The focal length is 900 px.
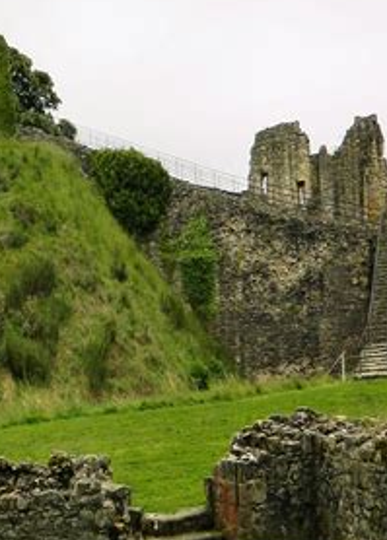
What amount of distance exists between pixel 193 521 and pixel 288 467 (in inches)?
54.1

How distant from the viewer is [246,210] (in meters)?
33.2

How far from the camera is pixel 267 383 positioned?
1015 inches

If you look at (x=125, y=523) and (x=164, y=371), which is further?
(x=164, y=371)

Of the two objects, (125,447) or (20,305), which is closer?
(125,447)

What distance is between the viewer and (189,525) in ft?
36.4

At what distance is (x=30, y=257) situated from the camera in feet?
88.5

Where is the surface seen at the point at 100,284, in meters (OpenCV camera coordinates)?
(-2.90, 0.45, 27.77)

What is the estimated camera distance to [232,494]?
10.8 meters

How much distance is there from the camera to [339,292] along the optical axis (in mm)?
31926

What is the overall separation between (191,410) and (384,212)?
16.5 metres

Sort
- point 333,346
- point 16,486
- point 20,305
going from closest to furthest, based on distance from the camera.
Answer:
point 16,486 → point 20,305 → point 333,346

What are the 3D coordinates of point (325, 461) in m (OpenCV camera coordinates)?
(1.54, 2.25, 10.79)

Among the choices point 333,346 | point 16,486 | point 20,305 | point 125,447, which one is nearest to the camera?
point 16,486

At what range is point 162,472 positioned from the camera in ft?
45.9

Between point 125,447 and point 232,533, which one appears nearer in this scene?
point 232,533

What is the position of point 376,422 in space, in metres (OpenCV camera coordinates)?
(2.36, 1.98, 11.99)

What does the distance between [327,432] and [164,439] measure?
227 inches

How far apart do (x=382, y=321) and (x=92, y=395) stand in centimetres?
1101

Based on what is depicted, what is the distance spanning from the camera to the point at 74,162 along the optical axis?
34.1m

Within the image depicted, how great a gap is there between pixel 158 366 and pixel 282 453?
50.8 feet

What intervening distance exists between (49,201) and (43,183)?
1138 millimetres

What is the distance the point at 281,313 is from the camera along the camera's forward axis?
3209 centimetres
